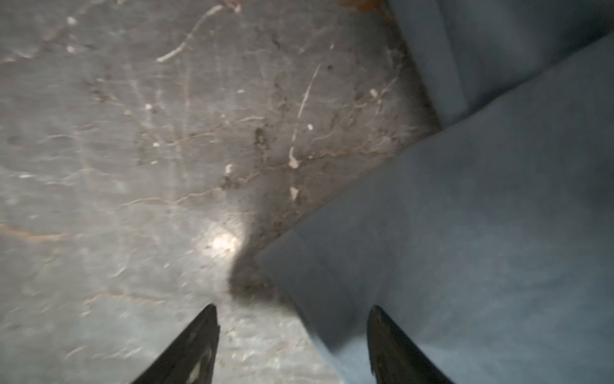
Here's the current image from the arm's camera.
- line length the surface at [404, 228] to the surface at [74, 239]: 16 cm
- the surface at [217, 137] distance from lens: 9 cm
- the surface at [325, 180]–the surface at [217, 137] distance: 5 cm
